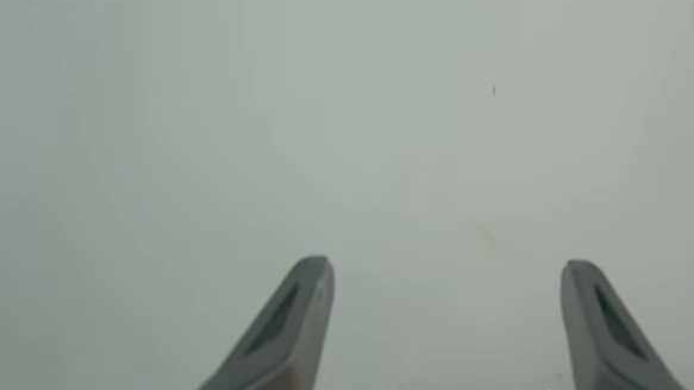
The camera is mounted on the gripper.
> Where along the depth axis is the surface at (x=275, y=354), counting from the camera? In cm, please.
Roughly 8.7 cm
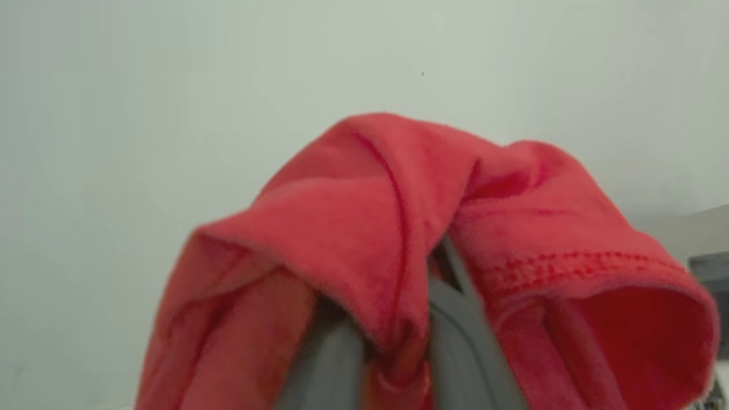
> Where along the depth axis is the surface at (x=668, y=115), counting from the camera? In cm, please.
Roughly 112.7 cm
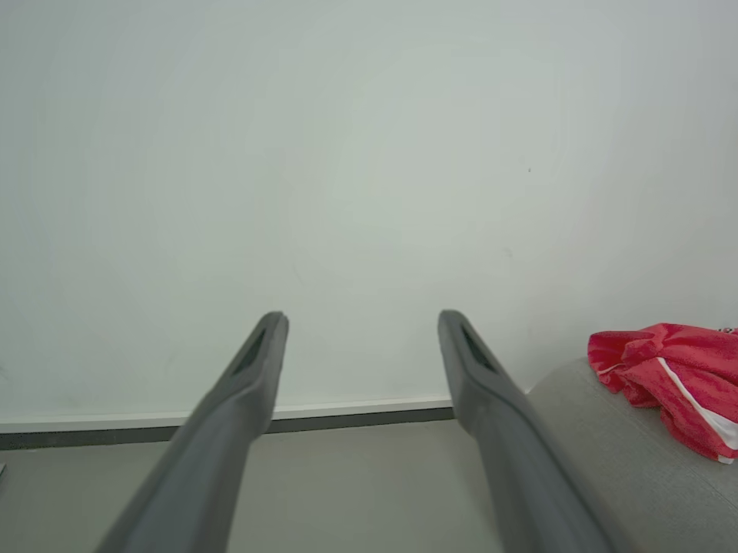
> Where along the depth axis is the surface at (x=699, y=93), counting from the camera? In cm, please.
Roughly 73.0 cm
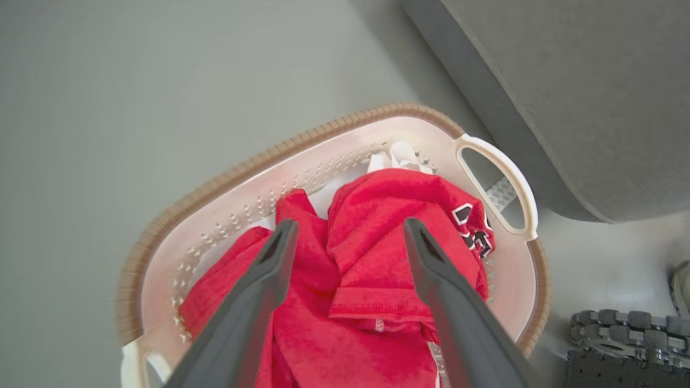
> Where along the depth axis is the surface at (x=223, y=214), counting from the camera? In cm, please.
Roughly 19.8 cm
